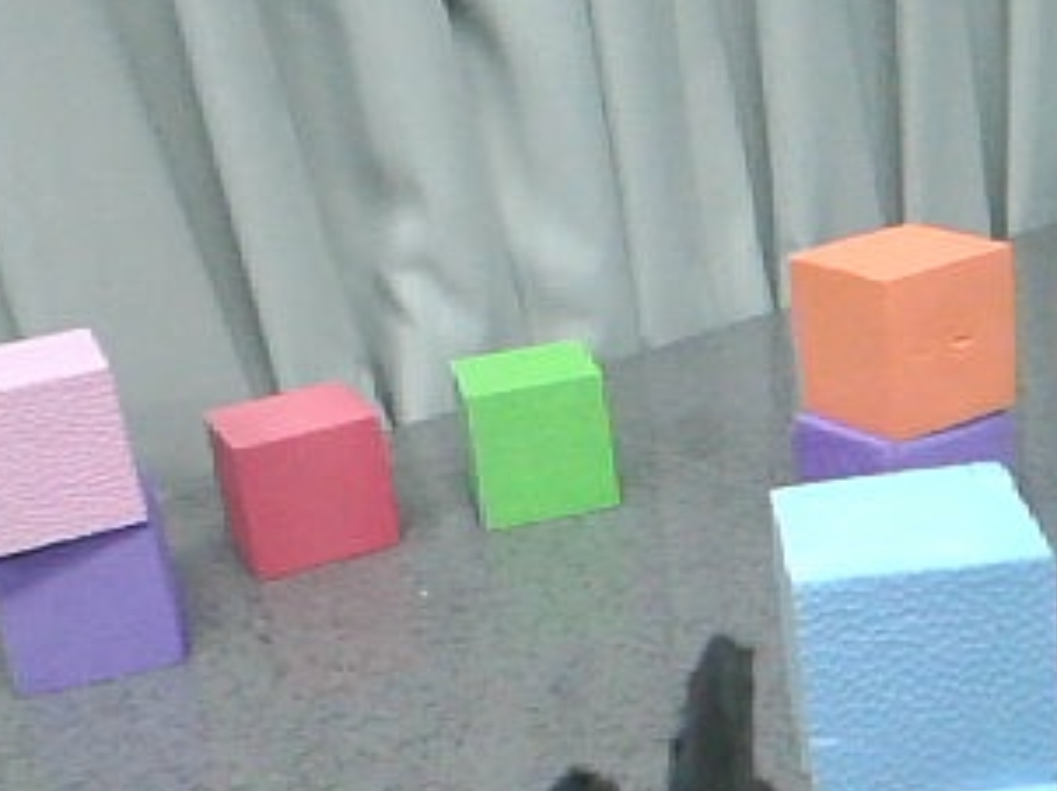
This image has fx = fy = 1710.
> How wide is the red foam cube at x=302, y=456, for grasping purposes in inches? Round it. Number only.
3
